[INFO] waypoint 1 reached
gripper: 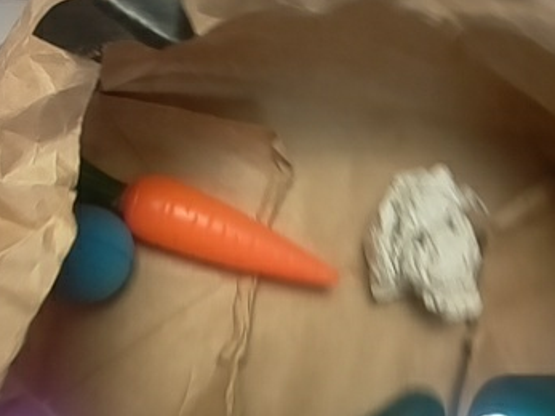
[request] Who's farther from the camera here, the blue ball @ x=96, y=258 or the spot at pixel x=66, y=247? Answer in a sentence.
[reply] Seen from the camera, of the blue ball @ x=96, y=258 and the spot at pixel x=66, y=247 the further one is the blue ball @ x=96, y=258.
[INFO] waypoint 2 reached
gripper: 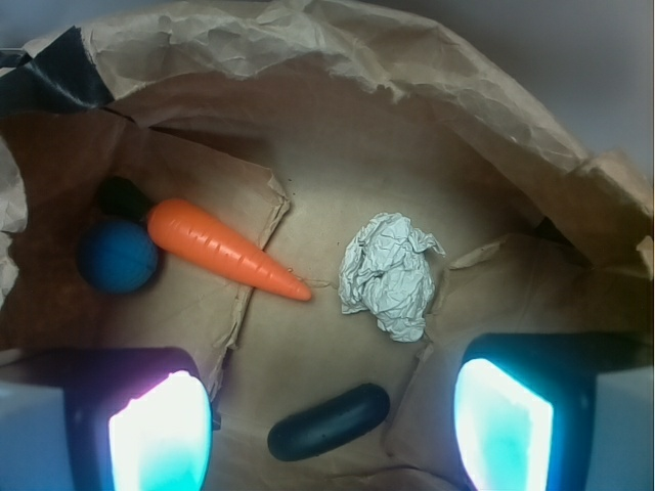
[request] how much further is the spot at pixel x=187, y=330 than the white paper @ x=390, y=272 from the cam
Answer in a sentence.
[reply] From the viewpoint, the spot at pixel x=187, y=330 is farther than the white paper @ x=390, y=272 by approximately 1.4 inches.
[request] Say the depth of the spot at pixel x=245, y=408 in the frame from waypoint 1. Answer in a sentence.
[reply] From the look of it, the spot at pixel x=245, y=408 in the frame from waypoint 1 is 8.9 inches from the camera.
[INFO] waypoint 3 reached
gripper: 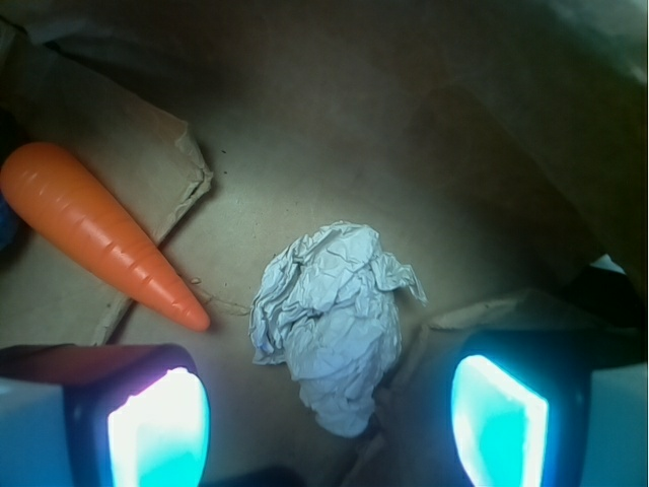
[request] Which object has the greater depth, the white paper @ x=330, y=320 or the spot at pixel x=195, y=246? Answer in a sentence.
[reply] Ranking the white paper @ x=330, y=320 and the spot at pixel x=195, y=246 by depth, the farther comes out as the spot at pixel x=195, y=246.
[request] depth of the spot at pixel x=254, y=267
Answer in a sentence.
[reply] Measured from the camera, the spot at pixel x=254, y=267 is 5.1 inches away.
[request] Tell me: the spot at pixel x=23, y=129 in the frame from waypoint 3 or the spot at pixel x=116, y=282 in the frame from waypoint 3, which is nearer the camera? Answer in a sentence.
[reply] Comparing how far the spot at pixel x=23, y=129 in the frame from waypoint 3 and the spot at pixel x=116, y=282 in the frame from waypoint 3 are from the camera, the nearer is the spot at pixel x=116, y=282 in the frame from waypoint 3.
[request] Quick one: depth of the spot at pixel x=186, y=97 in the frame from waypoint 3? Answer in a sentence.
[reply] The depth of the spot at pixel x=186, y=97 in the frame from waypoint 3 is 5.2 inches.
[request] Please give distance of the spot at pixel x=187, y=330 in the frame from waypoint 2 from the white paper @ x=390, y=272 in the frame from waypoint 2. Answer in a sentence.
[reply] As the crow flies, the spot at pixel x=187, y=330 in the frame from waypoint 2 to the white paper @ x=390, y=272 in the frame from waypoint 2 is 4.8 inches.
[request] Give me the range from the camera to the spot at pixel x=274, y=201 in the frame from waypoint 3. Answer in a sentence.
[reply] The estimated depth of the spot at pixel x=274, y=201 in the frame from waypoint 3 from the camera is 5.1 inches.
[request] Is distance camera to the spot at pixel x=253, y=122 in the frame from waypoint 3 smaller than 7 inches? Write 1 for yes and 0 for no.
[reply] 1
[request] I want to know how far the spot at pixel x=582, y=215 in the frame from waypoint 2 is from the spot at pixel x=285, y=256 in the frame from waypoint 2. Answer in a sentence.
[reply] The real-world distance between the spot at pixel x=582, y=215 in the frame from waypoint 2 and the spot at pixel x=285, y=256 in the frame from waypoint 2 is approximately 5.5 inches.
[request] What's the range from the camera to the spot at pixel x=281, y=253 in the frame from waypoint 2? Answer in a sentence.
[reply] From the look of it, the spot at pixel x=281, y=253 in the frame from waypoint 2 is 7.7 inches from the camera.
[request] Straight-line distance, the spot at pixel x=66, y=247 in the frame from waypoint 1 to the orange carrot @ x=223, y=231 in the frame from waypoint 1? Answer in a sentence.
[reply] Taking depth into account, the spot at pixel x=66, y=247 in the frame from waypoint 1 and the orange carrot @ x=223, y=231 in the frame from waypoint 1 are 3.5 inches apart.
